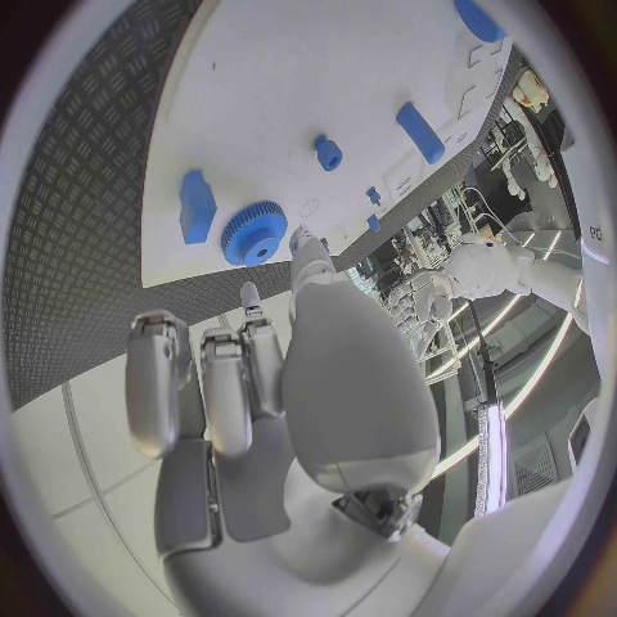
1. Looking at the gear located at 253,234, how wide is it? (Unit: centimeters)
5.6 centimeters
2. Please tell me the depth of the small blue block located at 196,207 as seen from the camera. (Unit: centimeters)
6.5 centimeters
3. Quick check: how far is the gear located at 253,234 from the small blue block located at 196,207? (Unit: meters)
0.064 meters
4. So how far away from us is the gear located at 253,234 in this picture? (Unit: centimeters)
12.8 centimeters
